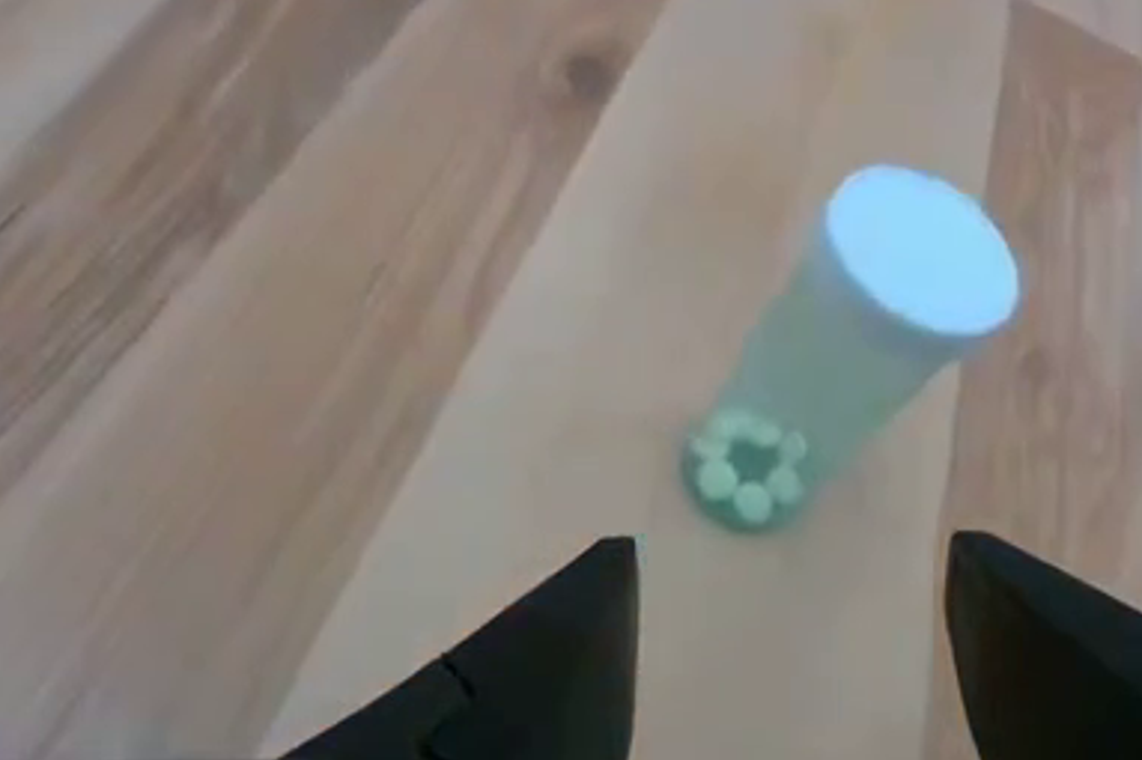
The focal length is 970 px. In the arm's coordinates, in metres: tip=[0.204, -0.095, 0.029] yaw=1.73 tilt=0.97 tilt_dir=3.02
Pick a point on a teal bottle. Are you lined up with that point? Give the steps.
Teal bottle: at (854, 341)
Where the gripper would land, going straight down: (665, 684)
Error right in the image ~ 0.003 m
Error up in the image ~ 0.027 m
Image right, in the arm's axes = (cos(yaw), sin(yaw)) = (cos(1.73), sin(1.73)) = (-0.159, 0.987)
Image up, in the arm's axes = (-sin(yaw), cos(yaw)) = (-0.987, -0.159)
Move = error right * image right + error up * image up = 0.003 * (-0.159, 0.987) + 0.027 * (-0.987, -0.159) = (-0.027, -0.001) m
Goal = tip + move = (0.204, -0.095) + (-0.027, -0.001) = (0.177, -0.096) m
Distance to move = sqrt((-0.027)**2 + (-0.001)**2) = 0.027 m
Lined up (within 0.02 m)? 0.027 >= 0.02, so no
